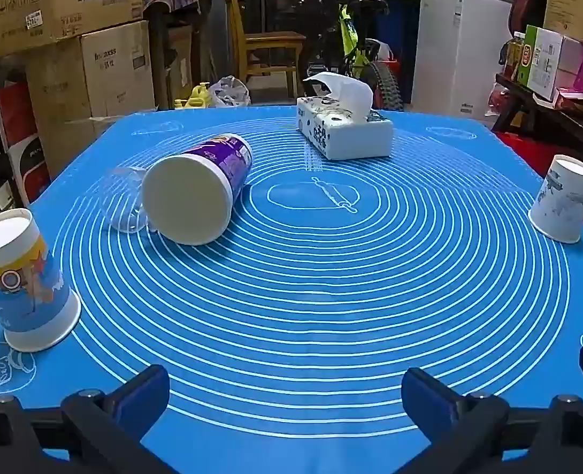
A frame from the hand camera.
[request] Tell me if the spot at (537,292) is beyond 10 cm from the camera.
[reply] Yes
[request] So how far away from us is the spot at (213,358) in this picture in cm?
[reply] 24.1
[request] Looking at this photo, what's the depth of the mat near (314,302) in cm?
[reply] 28.5
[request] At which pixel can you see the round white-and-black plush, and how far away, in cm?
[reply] No round white-and-black plush in this image
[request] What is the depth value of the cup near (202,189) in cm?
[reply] 31.4
